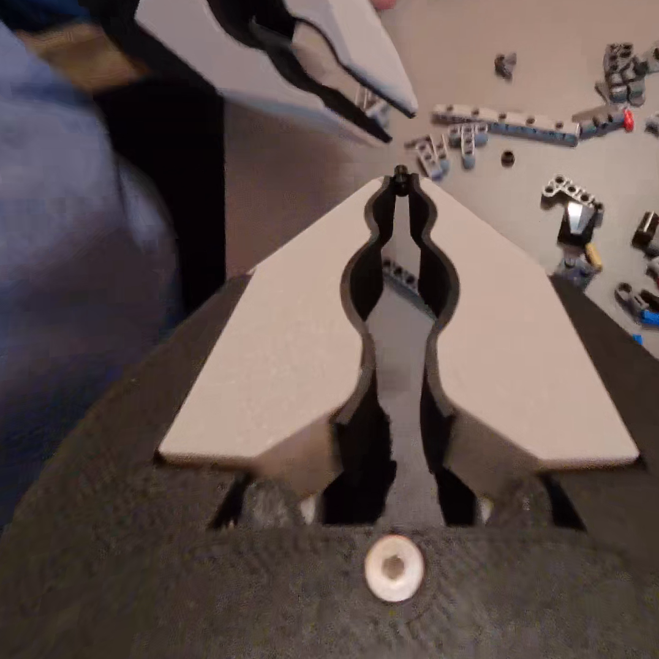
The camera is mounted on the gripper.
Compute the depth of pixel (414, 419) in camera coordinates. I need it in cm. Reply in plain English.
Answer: The range from the camera to pixel (414, 419) is 23.2 cm.
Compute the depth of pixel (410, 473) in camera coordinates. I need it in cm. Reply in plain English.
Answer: The range from the camera to pixel (410, 473) is 22.7 cm.
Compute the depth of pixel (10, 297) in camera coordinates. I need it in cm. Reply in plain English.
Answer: The range from the camera to pixel (10, 297) is 24.8 cm.
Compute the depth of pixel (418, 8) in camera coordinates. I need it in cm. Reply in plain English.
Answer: The range from the camera to pixel (418, 8) is 31.1 cm.
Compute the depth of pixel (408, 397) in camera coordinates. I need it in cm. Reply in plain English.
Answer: The range from the camera to pixel (408, 397) is 23.6 cm.
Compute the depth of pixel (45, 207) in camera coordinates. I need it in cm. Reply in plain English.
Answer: The range from the camera to pixel (45, 207) is 27.6 cm.
